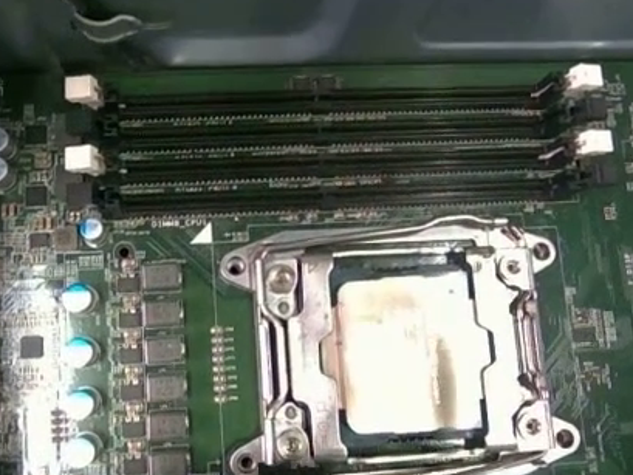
[request] Between pixel [50, 269] and the cpu at pixel [407, 358], what's the distance?
[reply] The 3D distance between pixel [50, 269] and the cpu at pixel [407, 358] comes to 107 mm.
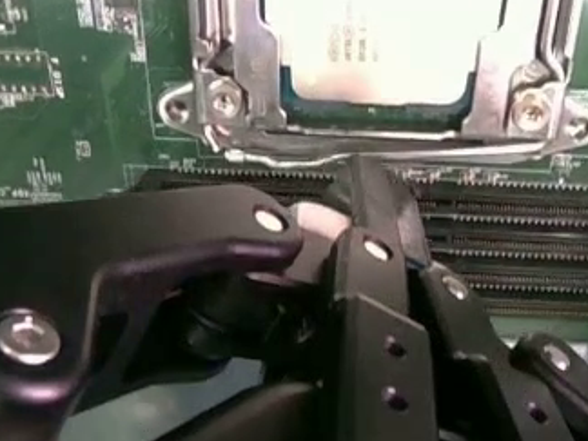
[request] Between pixel [559, 75] and the socket at pixel [218, 6], what's the distance?
[reply] The 3D distance between pixel [559, 75] and the socket at pixel [218, 6] comes to 77 mm.
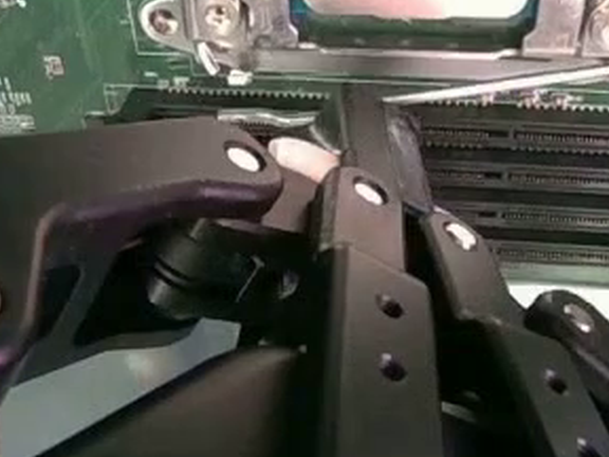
[request] Between pixel [125, 189] and pixel [533, 394], what's the distance?
[reply] The 3D distance between pixel [125, 189] and pixel [533, 394] comes to 50 mm.
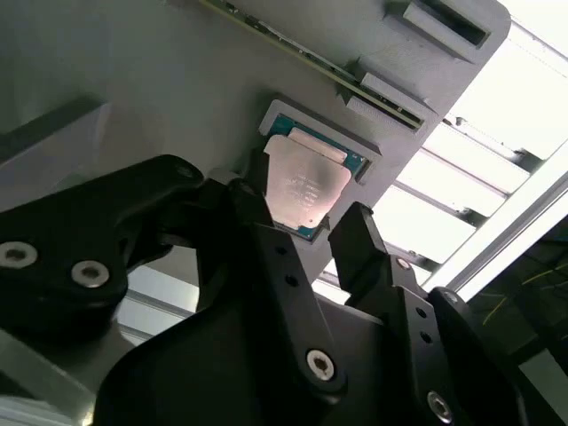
[request] Between the cpu at pixel [305, 185] and pixel [503, 328], what's the distance?
[reply] The 3D distance between the cpu at pixel [305, 185] and pixel [503, 328] comes to 1691 mm.
